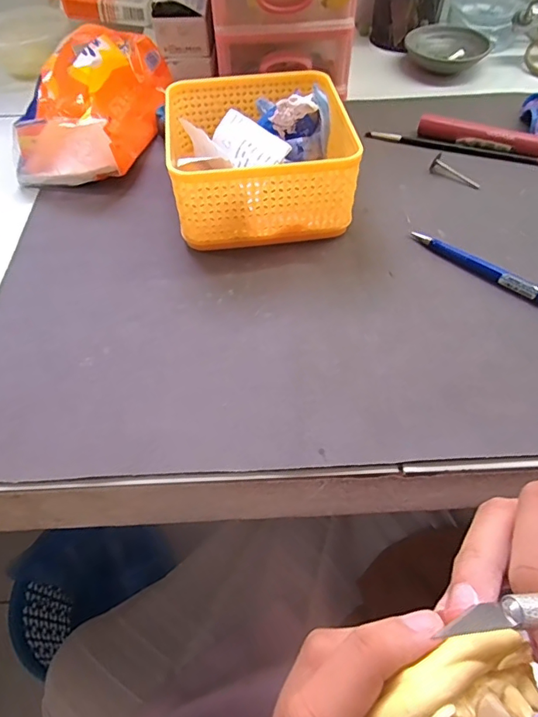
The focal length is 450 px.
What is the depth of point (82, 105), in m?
0.371
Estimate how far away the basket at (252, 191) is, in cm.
35.0
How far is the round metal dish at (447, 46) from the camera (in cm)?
49.7
